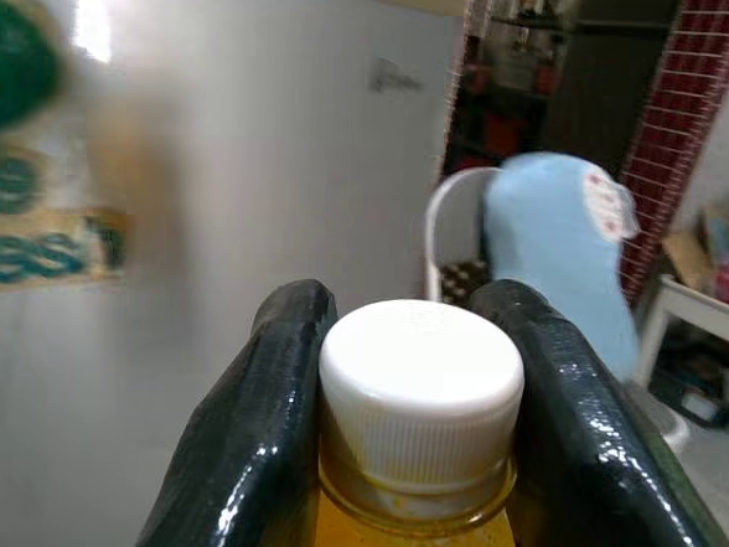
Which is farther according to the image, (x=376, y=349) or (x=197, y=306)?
(x=197, y=306)

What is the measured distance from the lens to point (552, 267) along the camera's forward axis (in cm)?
90.4

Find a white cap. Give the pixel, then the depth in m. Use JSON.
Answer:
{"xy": [419, 385], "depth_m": 0.062}

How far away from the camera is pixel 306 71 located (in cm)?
31.6

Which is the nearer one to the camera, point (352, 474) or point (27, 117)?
point (352, 474)

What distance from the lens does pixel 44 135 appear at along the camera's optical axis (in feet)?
0.843

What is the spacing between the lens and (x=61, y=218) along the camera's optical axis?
276mm

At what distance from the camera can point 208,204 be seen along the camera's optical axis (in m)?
0.317

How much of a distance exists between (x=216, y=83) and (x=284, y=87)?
0.140ft

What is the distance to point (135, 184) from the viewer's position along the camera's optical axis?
0.947 feet

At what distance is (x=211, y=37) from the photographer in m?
0.280

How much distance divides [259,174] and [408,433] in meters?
0.289

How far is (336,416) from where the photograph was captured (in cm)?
6.5

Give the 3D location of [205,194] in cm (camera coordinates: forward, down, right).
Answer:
(31.3, -4.9, -9.9)

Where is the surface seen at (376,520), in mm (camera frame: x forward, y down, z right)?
(66, 32, 2)

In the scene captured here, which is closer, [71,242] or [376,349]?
[376,349]

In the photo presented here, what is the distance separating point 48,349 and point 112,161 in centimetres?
12.1

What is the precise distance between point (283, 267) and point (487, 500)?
311mm
